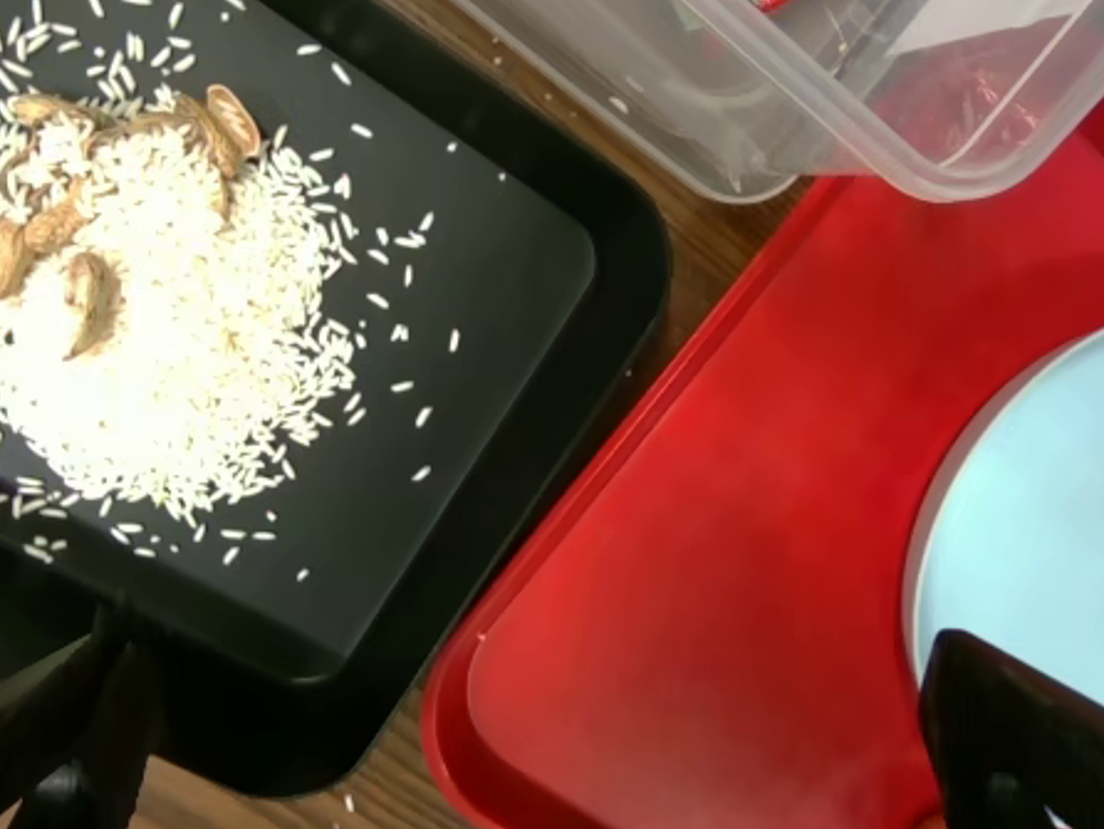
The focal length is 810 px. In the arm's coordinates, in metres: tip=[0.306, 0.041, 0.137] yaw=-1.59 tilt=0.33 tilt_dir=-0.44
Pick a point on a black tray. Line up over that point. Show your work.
Black tray: pixel (298, 657)
Where the gripper would land: (467, 425)
Offset right in the picture ≈ -0.052 m
Offset up in the picture ≈ -0.072 m
Picture right, in the arm's axes = (cos(yaw), sin(yaw)) = (cos(-1.59), sin(-1.59)) = (-0.019, -1.000)
Picture up, in the arm's axes = (-sin(yaw), cos(yaw)) = (1.000, -0.019)
Move = offset right × picture right + offset up × picture up = -0.052 × (-0.019, -1.000) + (-0.072) × (1.000, -0.019) = (-0.071, 0.053) m
New position = tip + move = (0.306, 0.041) + (-0.071, 0.053) = (0.235, 0.094) m
Length of the move = √((-0.071)² + 0.053²) = 0.089 m
Already lined up (within 0.02 m)? 0.089 ≥ 0.02, so no
